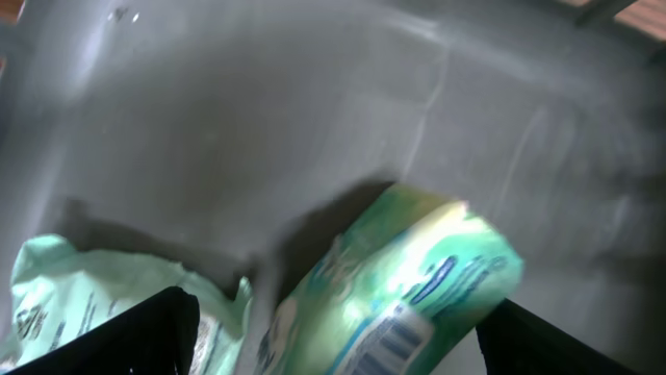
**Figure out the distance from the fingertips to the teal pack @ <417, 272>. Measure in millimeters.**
28 mm.

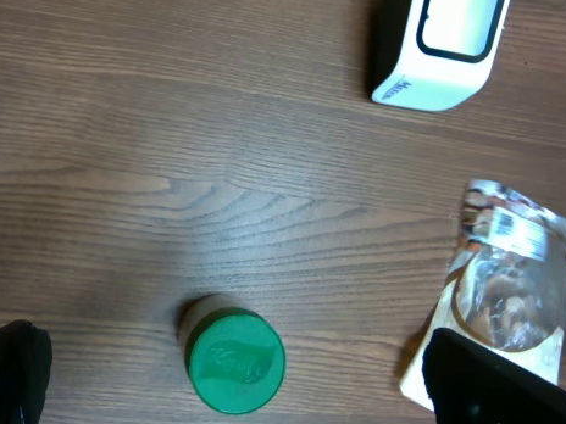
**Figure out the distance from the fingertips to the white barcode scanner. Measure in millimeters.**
342 mm.

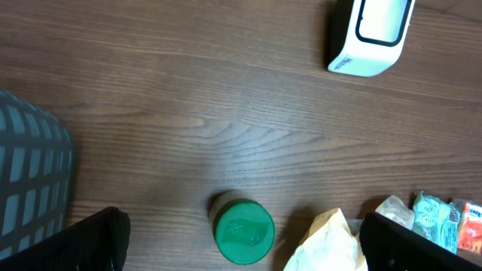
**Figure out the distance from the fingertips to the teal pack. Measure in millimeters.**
434 mm.

